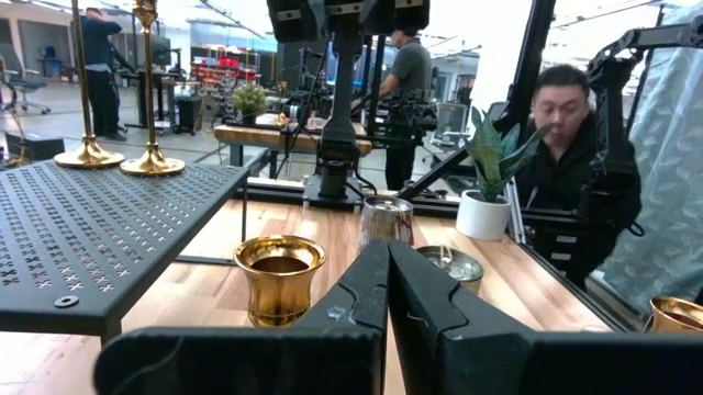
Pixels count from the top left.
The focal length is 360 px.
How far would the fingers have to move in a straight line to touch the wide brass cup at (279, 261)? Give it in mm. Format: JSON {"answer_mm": 44}
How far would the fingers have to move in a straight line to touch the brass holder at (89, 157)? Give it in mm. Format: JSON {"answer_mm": 425}
